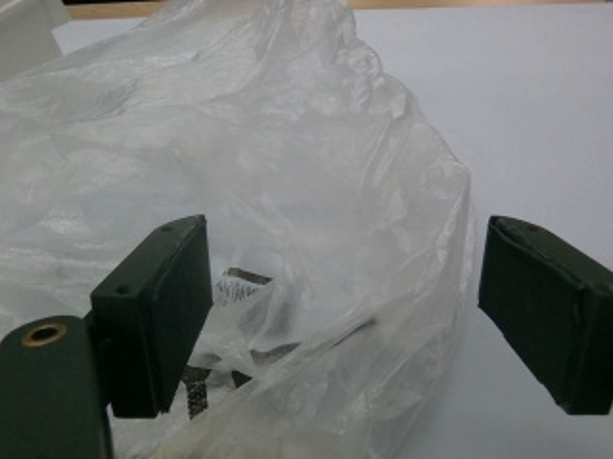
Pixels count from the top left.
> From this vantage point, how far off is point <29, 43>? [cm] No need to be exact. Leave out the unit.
27
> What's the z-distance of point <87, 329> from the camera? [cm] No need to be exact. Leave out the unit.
6
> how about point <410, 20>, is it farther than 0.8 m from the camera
No
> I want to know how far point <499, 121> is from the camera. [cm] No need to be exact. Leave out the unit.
23
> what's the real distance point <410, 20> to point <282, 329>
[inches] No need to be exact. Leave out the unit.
12
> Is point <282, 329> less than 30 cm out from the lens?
Yes
